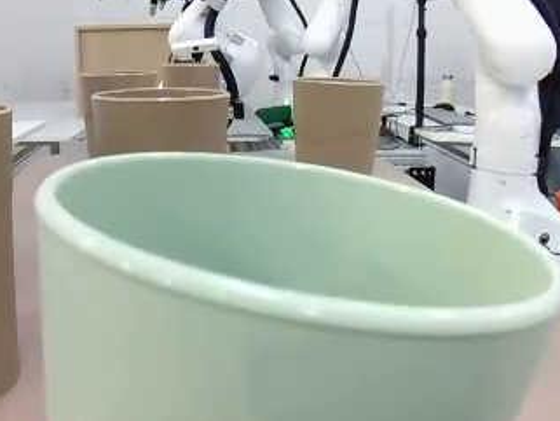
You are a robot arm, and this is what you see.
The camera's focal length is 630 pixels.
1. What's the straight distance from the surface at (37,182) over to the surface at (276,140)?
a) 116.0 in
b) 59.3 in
b
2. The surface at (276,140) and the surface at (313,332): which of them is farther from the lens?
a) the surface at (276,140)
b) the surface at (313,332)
a
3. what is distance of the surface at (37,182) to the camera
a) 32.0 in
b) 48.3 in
a
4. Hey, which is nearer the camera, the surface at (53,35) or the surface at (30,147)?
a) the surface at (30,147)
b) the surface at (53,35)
a
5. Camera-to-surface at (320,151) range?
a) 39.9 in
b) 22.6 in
b
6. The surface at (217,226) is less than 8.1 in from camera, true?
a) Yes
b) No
a
